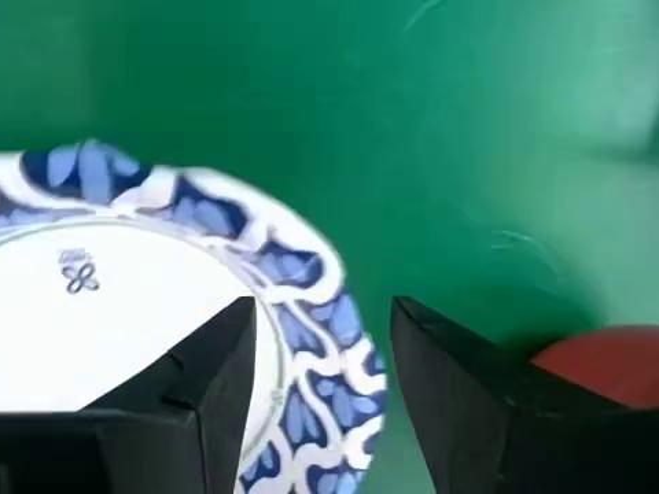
what depth is point [477, 279] at
In millimeters, please. Answer in JSON. -> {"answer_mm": 192}
Need the closer of point [214, 446] and point [339, 133] to the camera. Answer in JSON. -> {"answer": "point [214, 446]"}
How far does point [44, 135] sit from point [497, 438] (millimeters)? Answer in JSON. -> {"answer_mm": 138}
Report the depth value at point [227, 216]. In millimeters, please. Answer in JSON. -> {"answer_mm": 109}
Compute the depth of point [44, 135] in camera coordinates. In millimeters, please. Answer in JSON. -> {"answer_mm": 125}
